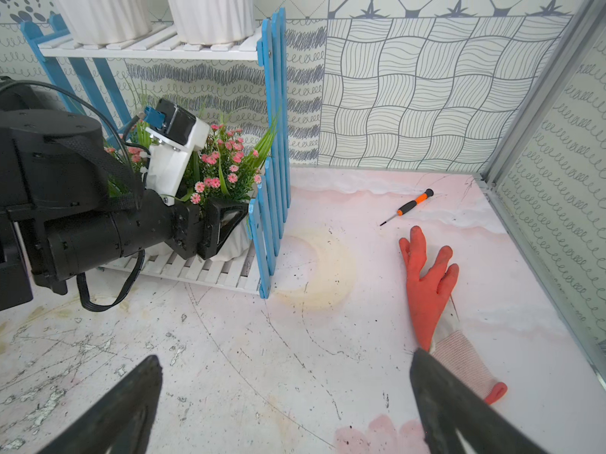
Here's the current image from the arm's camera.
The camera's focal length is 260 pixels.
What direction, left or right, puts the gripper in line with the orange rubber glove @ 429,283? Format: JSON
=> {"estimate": "right"}
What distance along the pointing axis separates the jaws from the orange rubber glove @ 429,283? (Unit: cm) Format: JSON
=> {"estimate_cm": 22.0}
